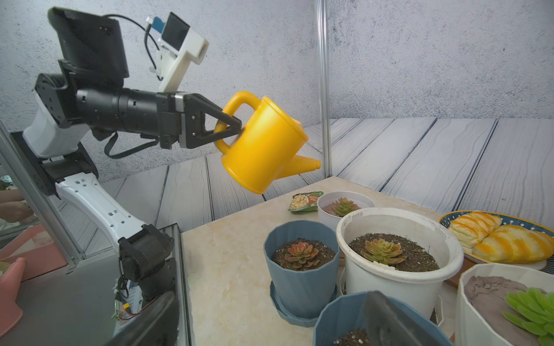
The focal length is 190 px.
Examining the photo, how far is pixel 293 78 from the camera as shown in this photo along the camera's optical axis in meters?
0.806

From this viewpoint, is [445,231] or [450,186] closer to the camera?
[445,231]

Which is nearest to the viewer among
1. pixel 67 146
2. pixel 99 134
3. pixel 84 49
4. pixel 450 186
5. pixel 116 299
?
pixel 84 49

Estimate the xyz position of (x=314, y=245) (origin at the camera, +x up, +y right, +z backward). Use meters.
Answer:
(-0.107, 0.078, -0.365)

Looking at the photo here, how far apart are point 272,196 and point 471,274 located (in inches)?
26.00

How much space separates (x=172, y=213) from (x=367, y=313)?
763 millimetres

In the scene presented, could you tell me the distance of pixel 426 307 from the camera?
0.260 m

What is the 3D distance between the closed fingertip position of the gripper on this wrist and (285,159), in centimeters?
21.4

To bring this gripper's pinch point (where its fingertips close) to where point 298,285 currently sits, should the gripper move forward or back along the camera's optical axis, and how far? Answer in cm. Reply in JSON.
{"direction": "forward", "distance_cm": 20.4}

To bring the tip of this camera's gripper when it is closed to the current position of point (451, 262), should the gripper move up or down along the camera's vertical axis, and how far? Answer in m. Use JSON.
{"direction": "down", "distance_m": 0.038}

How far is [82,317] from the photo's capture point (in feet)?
1.376

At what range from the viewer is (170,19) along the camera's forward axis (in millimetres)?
230

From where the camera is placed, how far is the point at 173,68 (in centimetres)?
24.4

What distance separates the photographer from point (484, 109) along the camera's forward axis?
465mm

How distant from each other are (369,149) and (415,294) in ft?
2.014

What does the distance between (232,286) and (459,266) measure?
0.390m

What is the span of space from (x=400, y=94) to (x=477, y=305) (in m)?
0.604

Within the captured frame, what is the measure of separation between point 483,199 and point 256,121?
23.44 inches

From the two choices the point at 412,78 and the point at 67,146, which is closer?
the point at 67,146

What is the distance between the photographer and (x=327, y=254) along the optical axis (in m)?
0.346

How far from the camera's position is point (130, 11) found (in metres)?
0.574

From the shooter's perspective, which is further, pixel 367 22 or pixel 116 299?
pixel 367 22

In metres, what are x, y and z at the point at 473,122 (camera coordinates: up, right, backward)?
(0.145, 0.501, -0.484)

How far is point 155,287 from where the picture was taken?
0.415 meters

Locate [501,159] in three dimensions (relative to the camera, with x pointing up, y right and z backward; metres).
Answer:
(0.056, 0.529, -0.448)

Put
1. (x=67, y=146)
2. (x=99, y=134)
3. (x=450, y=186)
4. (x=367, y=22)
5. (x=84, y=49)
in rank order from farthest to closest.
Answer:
(x=367, y=22) > (x=450, y=186) > (x=67, y=146) > (x=99, y=134) > (x=84, y=49)

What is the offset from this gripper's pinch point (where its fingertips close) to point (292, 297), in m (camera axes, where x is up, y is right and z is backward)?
(-0.123, 0.031, -0.225)
